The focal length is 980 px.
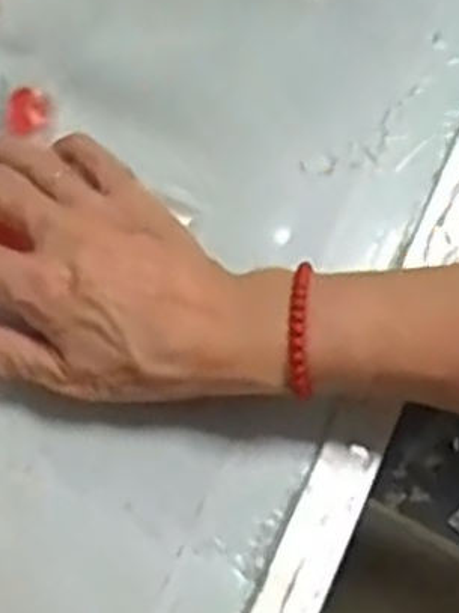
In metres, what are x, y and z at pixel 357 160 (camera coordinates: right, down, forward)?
(0.060, -0.068, 0.461)

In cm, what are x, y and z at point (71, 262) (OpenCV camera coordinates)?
(-6.1, -1.7, 37.7)

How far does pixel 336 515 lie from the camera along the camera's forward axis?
1.308 ft

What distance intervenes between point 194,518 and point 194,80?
21.0cm

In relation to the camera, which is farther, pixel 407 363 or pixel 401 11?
pixel 401 11

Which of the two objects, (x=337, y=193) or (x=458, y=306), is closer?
(x=458, y=306)

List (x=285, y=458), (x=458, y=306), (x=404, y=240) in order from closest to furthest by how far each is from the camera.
(x=458, y=306)
(x=285, y=458)
(x=404, y=240)

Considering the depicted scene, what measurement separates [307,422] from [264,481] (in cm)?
3.1

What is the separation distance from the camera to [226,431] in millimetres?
412

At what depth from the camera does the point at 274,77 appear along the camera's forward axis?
0.48 meters

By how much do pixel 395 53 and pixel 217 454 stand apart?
219 mm

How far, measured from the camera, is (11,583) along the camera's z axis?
1.271 ft

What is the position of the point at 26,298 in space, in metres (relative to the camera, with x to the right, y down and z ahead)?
(-0.079, -0.003, 0.378)

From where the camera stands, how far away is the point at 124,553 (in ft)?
1.29

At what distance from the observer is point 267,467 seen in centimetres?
40.7

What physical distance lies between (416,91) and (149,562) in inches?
10.04

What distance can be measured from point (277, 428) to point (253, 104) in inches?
6.26

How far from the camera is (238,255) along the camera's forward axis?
428 mm

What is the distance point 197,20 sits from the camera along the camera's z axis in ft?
1.59

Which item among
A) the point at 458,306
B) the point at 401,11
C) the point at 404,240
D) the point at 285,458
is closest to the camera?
the point at 458,306

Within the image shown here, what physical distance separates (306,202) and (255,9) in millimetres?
110

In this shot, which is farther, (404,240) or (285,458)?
(404,240)

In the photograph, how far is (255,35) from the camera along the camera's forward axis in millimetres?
485
